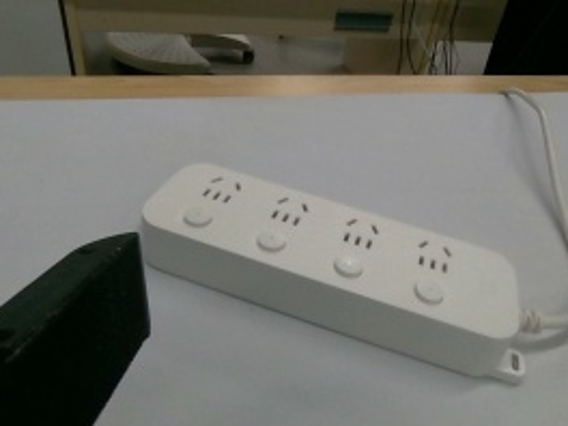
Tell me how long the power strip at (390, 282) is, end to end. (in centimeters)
20.0cm
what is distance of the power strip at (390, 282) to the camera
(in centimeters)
23.5cm
